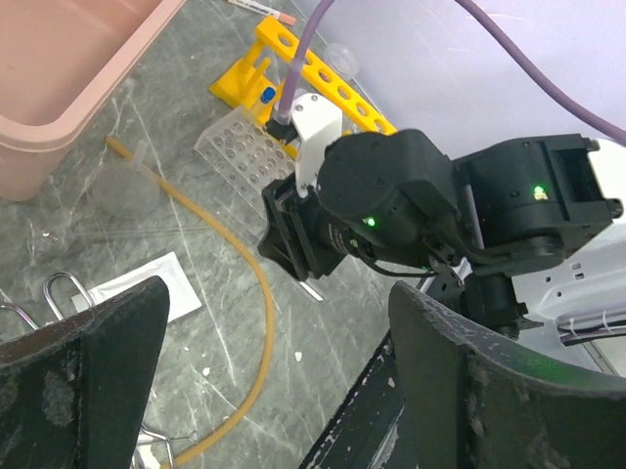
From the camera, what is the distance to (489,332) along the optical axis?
0.098 m

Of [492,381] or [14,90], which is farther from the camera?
[14,90]

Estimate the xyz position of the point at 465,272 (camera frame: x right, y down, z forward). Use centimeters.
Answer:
(24.3, 6.0, 68.5)

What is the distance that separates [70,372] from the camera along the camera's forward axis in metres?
0.081

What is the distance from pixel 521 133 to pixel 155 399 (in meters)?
0.650

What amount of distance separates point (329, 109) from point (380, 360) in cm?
32.4

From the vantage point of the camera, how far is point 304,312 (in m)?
0.487

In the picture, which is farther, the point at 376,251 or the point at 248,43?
the point at 248,43

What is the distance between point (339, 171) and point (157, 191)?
9.91 inches

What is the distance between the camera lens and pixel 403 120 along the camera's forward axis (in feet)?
2.576

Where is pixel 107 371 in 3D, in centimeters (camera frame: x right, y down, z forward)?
(-4.9, 3.3, 9.8)

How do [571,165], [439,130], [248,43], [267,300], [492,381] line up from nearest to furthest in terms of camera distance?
[492,381], [571,165], [267,300], [248,43], [439,130]

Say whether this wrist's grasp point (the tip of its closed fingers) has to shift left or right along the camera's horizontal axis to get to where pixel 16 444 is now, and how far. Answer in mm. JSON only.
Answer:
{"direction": "left", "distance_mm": 36}

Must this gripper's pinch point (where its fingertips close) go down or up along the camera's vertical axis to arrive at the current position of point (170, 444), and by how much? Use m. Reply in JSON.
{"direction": "down", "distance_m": 0.162}

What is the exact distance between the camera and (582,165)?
0.267 metres

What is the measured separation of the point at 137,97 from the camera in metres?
0.466

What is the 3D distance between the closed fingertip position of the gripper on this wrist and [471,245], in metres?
0.171

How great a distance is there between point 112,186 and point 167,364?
183mm

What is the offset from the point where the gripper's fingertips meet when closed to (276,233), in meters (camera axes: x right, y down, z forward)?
(-0.022, -0.020, 0.246)

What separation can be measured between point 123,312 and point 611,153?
295mm

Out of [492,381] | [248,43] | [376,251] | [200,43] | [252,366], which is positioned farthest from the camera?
[248,43]

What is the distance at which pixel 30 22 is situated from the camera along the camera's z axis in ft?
1.384

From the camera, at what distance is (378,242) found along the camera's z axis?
11.12 inches

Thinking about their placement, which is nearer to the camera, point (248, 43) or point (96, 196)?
point (96, 196)

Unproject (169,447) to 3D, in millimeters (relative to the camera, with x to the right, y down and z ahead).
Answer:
(-123, 182, 353)

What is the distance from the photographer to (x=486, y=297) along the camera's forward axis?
1.633 feet

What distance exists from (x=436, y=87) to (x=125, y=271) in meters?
0.580
